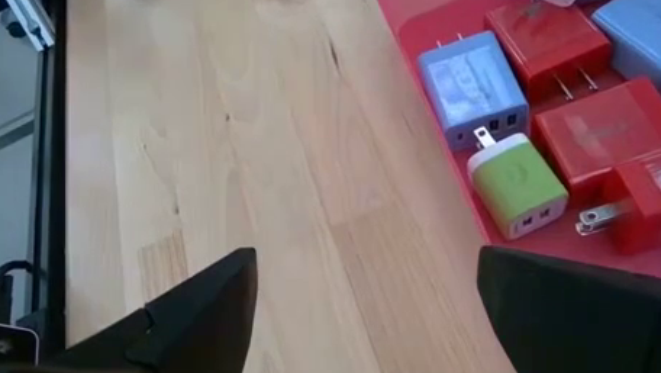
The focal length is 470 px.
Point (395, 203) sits 270 millimetres from the camera.
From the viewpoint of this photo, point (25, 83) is 446 millimetres away.
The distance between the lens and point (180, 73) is 382 millimetres.
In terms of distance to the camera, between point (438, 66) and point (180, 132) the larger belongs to point (180, 132).
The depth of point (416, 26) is 325 millimetres.
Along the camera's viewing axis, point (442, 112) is 256 millimetres out.
